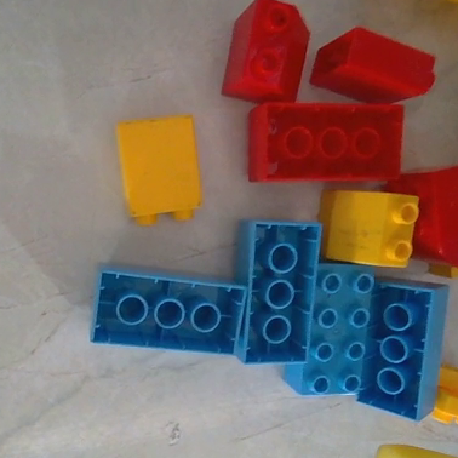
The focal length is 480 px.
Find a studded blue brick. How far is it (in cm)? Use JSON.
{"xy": [276, 250], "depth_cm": 21.2}
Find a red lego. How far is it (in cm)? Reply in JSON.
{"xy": [270, 35], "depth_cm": 18.1}
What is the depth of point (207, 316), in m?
0.209
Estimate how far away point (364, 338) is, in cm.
22.3
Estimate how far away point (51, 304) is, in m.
0.213
